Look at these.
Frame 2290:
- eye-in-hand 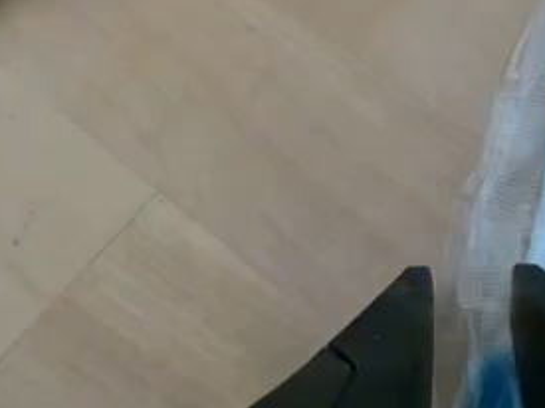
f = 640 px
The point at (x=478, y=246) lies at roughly 109 mm from the camera.
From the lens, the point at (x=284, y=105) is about 126 mm away.
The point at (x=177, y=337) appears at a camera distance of 117 mm.
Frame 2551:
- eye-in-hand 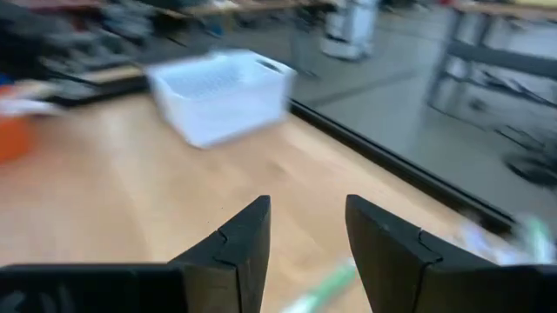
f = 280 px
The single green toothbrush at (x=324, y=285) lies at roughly 243 mm from the camera.
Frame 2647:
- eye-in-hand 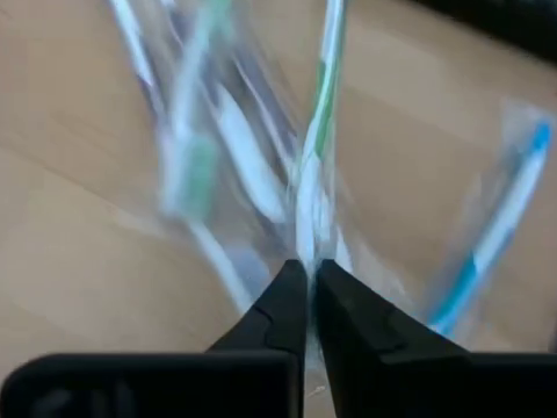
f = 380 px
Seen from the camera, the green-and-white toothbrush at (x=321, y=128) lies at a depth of 160 mm.
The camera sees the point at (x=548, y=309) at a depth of 148 mm.
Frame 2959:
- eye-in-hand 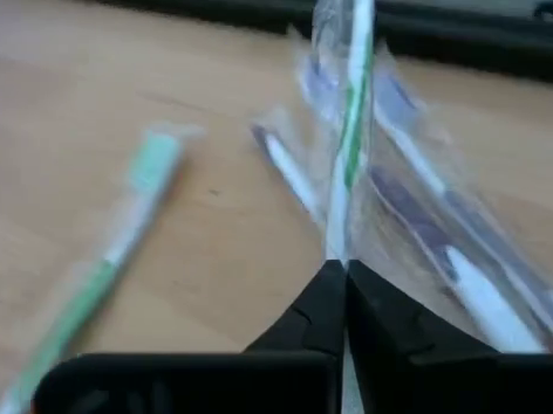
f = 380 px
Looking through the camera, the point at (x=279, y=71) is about 208 mm away.
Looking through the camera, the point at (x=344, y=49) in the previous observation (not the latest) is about 176 mm away.
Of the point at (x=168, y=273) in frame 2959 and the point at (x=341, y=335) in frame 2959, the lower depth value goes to the point at (x=341, y=335) in frame 2959.
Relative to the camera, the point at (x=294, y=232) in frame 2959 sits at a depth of 162 mm.
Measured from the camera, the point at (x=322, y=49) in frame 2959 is 203 mm away.
